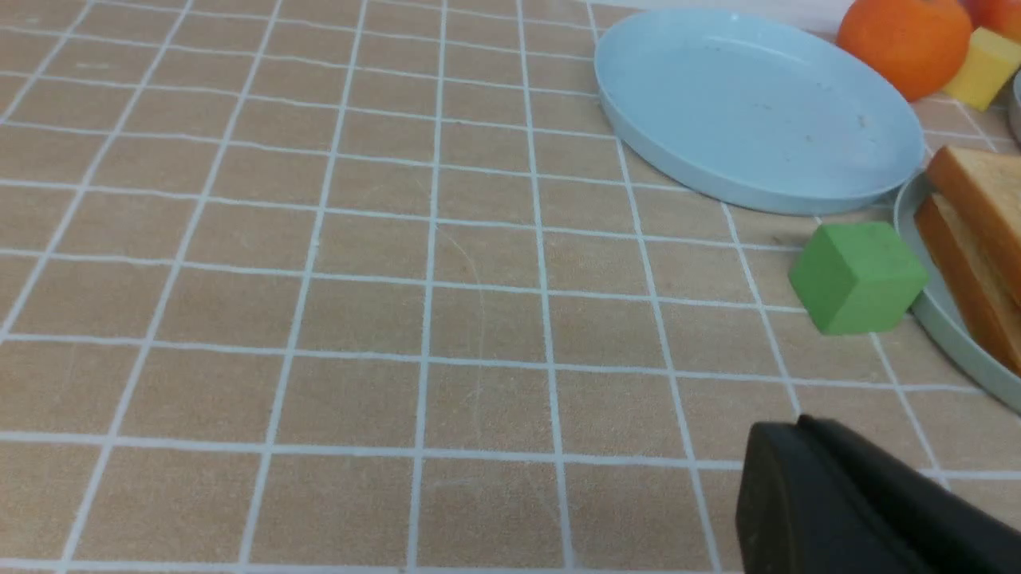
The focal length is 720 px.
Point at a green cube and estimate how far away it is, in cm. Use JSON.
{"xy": [857, 274], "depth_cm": 28.7}
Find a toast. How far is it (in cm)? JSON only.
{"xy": [969, 240], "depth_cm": 33.3}
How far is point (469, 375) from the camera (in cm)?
26.6
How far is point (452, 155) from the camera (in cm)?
35.5
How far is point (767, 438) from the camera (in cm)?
10.7
